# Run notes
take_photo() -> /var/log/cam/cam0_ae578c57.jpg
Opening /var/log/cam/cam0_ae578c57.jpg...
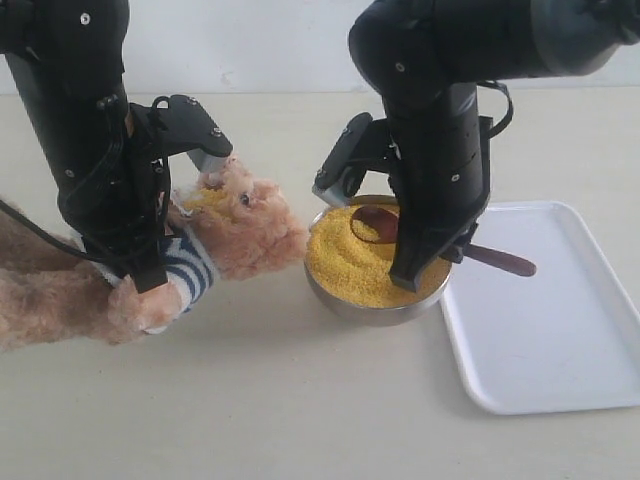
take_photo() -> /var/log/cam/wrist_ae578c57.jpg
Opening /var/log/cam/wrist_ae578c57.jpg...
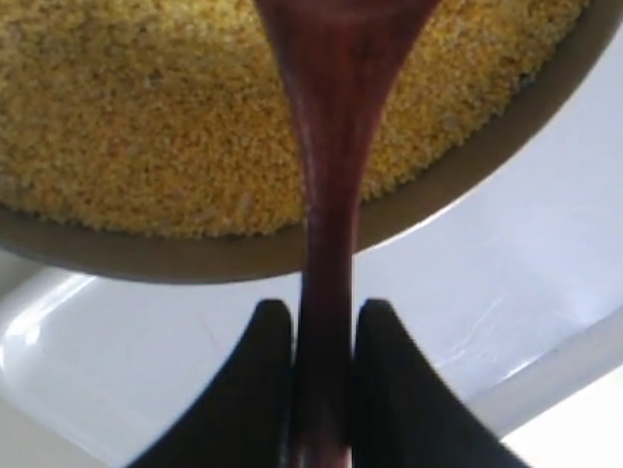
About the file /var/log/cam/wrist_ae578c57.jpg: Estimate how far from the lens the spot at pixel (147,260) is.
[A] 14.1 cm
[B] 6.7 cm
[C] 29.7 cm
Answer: A
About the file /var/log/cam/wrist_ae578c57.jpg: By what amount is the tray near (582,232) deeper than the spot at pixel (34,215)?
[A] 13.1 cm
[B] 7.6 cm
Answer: A
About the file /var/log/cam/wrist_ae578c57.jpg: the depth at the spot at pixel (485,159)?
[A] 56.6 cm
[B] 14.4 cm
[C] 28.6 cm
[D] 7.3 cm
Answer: B
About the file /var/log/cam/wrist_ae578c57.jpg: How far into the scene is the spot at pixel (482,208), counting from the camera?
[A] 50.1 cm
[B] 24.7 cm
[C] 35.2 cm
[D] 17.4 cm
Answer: B
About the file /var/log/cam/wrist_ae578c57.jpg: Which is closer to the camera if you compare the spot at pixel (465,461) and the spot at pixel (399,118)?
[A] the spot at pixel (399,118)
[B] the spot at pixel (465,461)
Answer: B
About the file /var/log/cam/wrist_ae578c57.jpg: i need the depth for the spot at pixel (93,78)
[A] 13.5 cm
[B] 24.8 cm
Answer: A
